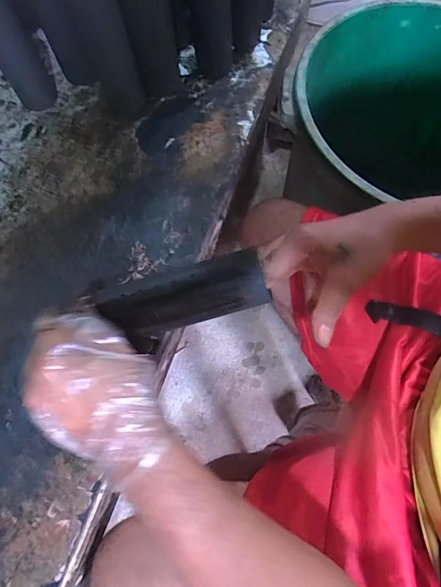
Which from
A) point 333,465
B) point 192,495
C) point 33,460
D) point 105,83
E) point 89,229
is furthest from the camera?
point 105,83

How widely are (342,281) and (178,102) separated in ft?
1.238

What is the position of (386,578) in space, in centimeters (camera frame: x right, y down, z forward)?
(14.4, 24.4, 33.9)

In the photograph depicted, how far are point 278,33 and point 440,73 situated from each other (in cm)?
37.9

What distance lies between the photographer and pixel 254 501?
0.409m

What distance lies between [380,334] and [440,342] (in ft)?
0.204

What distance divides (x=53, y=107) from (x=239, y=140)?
0.273 meters

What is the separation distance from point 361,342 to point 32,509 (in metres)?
0.378

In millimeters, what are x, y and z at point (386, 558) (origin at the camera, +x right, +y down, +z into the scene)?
(147, 232, 344)

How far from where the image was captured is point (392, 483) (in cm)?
36.2

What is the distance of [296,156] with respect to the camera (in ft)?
2.633

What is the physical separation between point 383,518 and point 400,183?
0.852m

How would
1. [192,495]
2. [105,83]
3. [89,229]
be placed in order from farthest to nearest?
[105,83] > [89,229] > [192,495]

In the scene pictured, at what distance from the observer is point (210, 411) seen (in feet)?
2.961

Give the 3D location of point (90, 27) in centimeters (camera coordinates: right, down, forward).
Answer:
(-15.8, -32.5, 44.9)

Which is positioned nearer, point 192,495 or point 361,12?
point 192,495

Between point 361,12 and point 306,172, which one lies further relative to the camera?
point 306,172

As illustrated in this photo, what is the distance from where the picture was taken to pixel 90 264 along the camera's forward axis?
445 mm

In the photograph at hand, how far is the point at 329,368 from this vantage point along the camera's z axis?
52.3cm

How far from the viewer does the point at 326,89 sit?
76.5 cm

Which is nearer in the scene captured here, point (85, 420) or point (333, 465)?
point (85, 420)

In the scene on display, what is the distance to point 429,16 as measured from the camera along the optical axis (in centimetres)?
61.9

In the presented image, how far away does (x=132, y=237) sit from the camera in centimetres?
45.7
